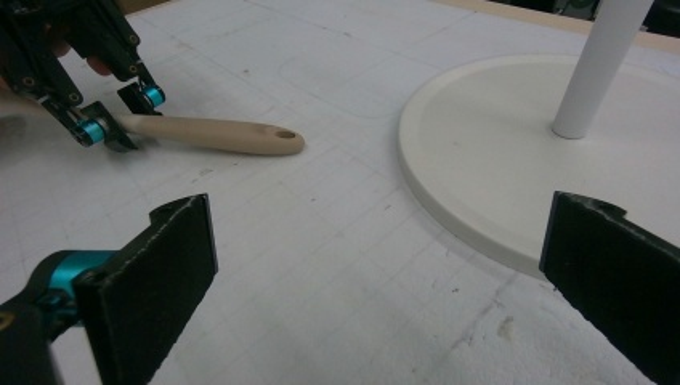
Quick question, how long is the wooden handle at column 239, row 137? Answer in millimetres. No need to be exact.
Based on the photo, the length of the wooden handle at column 239, row 137 is estimated at 131 mm.
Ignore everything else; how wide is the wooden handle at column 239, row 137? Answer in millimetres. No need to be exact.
From the image, the width of the wooden handle at column 239, row 137 is estimated at 19 mm.
